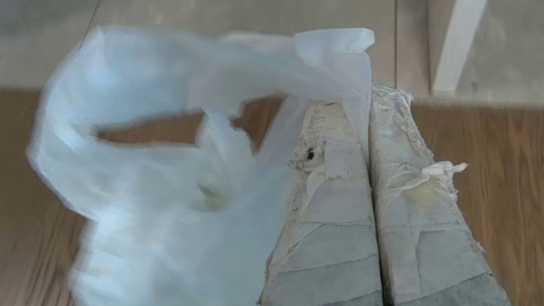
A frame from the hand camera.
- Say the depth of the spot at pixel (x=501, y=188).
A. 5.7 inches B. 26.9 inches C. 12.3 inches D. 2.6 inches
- B. 26.9 inches
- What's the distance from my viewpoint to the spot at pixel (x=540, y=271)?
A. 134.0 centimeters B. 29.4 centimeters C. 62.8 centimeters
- C. 62.8 centimeters
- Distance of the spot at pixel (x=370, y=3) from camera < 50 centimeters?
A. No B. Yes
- A. No
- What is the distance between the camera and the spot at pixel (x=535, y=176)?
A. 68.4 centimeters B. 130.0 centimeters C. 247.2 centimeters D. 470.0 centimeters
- A. 68.4 centimeters
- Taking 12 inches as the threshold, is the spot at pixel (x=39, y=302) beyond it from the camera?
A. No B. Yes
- B. Yes
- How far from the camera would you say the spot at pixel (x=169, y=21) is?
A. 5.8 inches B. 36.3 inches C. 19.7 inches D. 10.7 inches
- B. 36.3 inches
